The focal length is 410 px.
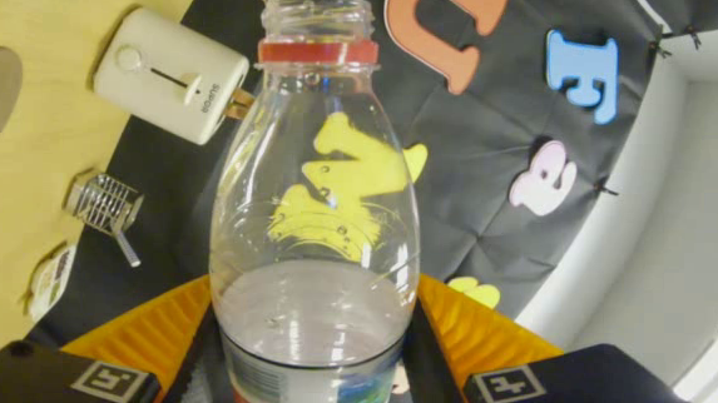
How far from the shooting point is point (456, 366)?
95 millimetres

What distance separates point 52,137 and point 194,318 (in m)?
0.398

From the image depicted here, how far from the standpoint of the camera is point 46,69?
270 millimetres

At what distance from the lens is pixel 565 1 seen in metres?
0.951

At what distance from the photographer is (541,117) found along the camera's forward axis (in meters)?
1.075

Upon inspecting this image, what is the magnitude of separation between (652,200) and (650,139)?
0.404 metres

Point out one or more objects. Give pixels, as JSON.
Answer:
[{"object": "clear plastic bottle", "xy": [313, 203]}]

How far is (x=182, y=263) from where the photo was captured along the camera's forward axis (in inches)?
34.21

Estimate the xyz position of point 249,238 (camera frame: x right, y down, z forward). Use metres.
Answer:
(-0.027, 0.011, 0.100)

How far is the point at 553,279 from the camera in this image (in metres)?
1.510

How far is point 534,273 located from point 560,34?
2.957 feet

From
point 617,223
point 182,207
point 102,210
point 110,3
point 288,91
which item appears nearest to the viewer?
point 288,91

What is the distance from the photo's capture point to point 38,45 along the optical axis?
232mm

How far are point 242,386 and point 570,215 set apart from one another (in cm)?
140.6

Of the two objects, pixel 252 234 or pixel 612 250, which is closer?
pixel 252 234

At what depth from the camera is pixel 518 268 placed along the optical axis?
1300mm

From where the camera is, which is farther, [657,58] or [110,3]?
[657,58]

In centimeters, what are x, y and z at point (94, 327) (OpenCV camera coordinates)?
(-66.8, 43.0, 88.5)
